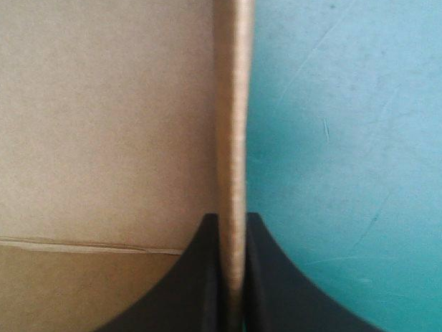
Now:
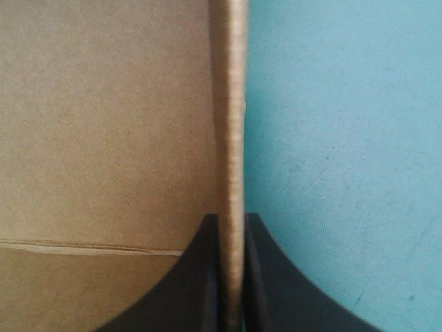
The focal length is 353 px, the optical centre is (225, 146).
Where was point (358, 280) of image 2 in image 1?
[376, 196]
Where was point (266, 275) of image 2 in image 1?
on the gripper
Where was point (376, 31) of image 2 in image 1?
out of view
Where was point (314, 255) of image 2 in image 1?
[312, 168]
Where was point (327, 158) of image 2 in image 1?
[333, 6]
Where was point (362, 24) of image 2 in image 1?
out of view
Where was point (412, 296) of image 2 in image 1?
out of view
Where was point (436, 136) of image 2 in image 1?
out of view
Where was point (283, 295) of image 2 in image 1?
on the gripper
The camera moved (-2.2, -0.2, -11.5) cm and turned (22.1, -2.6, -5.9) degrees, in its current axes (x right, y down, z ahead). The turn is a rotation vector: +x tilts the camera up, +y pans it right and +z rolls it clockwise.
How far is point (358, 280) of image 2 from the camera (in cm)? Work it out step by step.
Same point in image 1: (376, 196)
Lens distortion: small
Corrected for the turn = (376, 196) rotated by (-22.1, 2.6, 5.9) degrees = (406, 375)
Shift in y = 375 - 280 = 95 px
Pixels from centre = 375 - 146 = 229 px
Depth = (focal length * move down - pixels from centre * move ahead) / shift = (353 * (-0.2) - 229 * (-11.5)) / 95 = (-70.6 - (-2633.5)) / 95 = 2562.9 / 95 = 27.0 cm
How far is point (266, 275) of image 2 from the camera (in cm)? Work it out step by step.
Same point in image 1: it moves with the camera, so can't triangulate
Depth ≈ 8.1 cm
